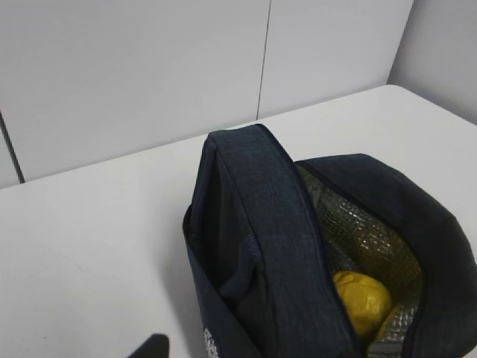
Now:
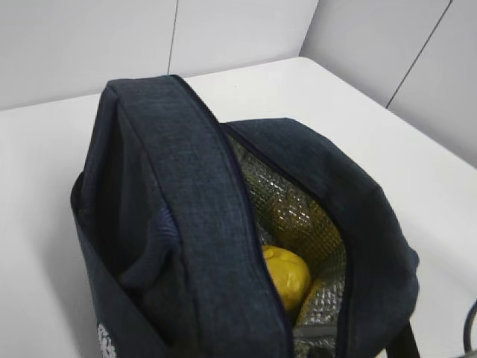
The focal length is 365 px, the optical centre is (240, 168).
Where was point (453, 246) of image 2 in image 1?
out of view
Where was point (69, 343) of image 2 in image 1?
[178, 339]
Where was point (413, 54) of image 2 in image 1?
out of view
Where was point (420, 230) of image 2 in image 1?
out of view
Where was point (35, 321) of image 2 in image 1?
[153, 319]
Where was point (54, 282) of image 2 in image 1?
[167, 289]
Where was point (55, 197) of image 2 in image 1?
[168, 221]
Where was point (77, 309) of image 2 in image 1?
[184, 312]
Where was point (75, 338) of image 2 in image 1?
[183, 336]
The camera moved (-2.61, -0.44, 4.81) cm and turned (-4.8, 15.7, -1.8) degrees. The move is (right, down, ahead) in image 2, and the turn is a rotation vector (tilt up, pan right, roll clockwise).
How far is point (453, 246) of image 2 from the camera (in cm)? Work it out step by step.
In image 1: out of view, so can't triangulate
Depth ≈ 45.3 cm
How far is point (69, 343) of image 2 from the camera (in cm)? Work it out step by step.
In image 1: (178, 339)
Lens distortion: small
Corrected for the turn = (178, 339) rotated by (4.8, -15.7, 1.8) degrees = (66, 313)
Parallax in y = 313 - 343 = -30 px
Pixels from centre = 313 - 168 = 145 px
Depth = (focal length * move down - pixels from centre * move ahead) / parallax = (365 * (-0.44) - 145 * 4.81) / (-30) = (-160.6 - 697.45) / (-30) = -858.05 / (-30) = 28.6 cm
